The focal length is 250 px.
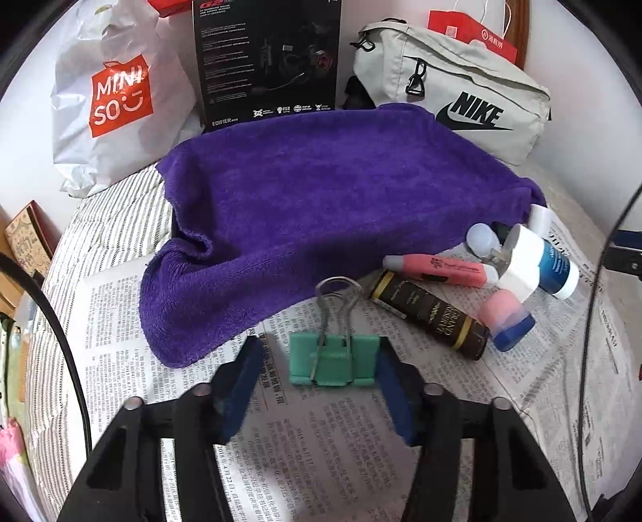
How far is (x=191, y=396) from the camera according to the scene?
67 mm

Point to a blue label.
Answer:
(545,262)

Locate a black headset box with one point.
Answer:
(267, 60)

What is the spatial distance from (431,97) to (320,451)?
1.389ft

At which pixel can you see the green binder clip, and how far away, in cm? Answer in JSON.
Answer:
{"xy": [334, 361], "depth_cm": 11.0}

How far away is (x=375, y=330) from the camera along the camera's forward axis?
0.431 ft

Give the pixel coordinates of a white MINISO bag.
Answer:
(116,100)

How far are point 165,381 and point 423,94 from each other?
0.434m

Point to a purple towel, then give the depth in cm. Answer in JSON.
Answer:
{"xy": [321, 201], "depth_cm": 18.9}

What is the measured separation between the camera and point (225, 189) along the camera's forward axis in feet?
0.656

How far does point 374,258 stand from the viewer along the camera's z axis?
0.142 meters

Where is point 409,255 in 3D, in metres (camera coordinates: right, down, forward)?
(0.058, -0.015, 0.146)

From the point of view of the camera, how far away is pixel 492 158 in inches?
8.43

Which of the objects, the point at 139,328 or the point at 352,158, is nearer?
the point at 139,328

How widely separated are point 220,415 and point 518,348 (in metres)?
0.172

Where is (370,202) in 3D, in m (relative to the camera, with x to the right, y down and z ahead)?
(0.043, -0.062, 0.190)

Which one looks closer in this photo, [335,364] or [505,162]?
[335,364]

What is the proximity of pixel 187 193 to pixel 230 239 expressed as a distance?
5.2cm

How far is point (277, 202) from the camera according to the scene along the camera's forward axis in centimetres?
18.8

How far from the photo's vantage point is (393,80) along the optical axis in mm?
269

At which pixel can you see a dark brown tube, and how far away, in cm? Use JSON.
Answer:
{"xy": [431, 317], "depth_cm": 12.5}

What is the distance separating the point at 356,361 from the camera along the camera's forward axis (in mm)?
111
